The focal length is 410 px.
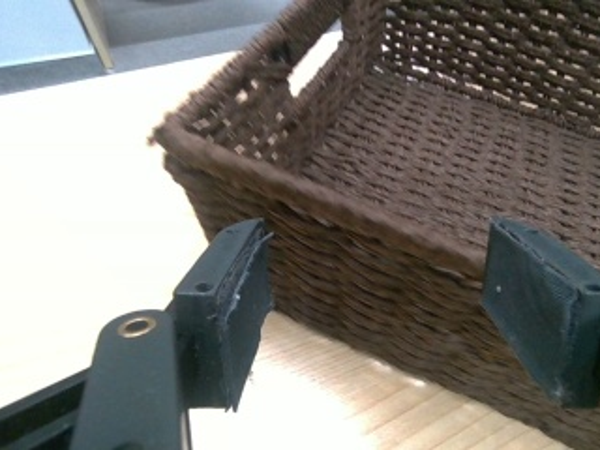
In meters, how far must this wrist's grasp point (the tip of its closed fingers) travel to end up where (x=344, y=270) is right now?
0.070

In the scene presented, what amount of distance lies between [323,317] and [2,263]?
0.660 ft

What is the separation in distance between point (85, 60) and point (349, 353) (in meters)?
1.471

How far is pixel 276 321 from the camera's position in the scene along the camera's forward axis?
23.6 cm

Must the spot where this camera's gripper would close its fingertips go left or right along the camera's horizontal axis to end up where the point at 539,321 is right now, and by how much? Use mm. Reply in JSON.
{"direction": "right", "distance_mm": 27}

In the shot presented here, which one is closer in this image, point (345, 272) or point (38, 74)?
point (345, 272)

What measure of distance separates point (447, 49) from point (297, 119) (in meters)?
0.157

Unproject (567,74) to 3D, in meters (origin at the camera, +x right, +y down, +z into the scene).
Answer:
(0.206, -0.116, 0.295)

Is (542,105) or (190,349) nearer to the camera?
(190,349)

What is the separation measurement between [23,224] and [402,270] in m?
0.252

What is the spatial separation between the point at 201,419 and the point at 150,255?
4.18 inches

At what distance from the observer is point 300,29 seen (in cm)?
24.5

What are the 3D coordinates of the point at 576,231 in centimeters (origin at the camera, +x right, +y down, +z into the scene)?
(18.6, 0.4, 25.7)

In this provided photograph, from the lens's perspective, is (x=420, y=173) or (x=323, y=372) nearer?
(x=323, y=372)

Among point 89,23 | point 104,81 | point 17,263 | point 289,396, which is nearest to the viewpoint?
point 289,396

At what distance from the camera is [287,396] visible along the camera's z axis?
21.1 cm

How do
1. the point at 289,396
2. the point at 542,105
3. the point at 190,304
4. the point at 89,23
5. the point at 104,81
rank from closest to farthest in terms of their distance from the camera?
the point at 190,304 < the point at 289,396 < the point at 542,105 < the point at 104,81 < the point at 89,23

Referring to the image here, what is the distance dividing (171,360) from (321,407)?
0.168m

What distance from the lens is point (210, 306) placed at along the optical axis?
2.77 inches

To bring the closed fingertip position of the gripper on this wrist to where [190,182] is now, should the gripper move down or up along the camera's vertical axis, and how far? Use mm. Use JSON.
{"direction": "up", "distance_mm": 27}

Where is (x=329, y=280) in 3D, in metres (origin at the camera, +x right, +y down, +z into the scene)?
(0.014, 0.026, 0.192)

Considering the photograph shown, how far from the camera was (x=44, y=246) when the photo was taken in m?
0.271

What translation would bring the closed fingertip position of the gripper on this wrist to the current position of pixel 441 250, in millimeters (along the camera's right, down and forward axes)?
(31, 1, 27)

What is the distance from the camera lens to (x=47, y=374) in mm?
222

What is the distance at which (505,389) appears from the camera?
185 mm

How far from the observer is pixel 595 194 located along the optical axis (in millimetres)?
276

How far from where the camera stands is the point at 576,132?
0.312 m
